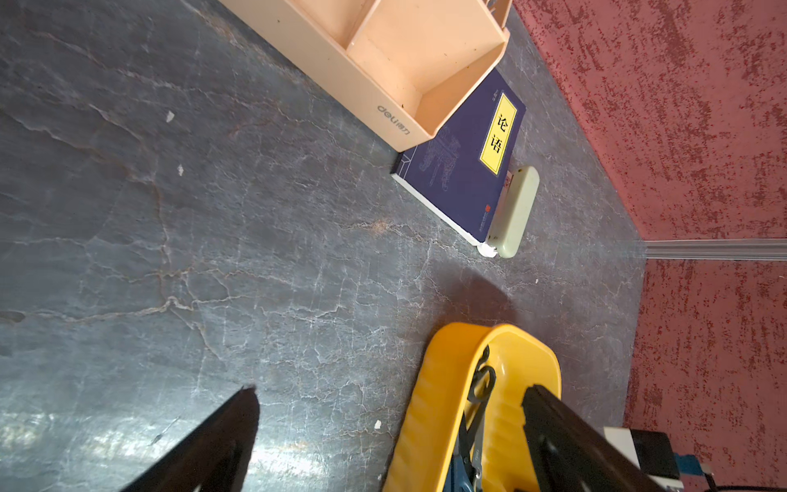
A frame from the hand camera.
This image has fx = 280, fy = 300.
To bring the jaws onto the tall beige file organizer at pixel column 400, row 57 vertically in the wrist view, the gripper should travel 0.11 m up.
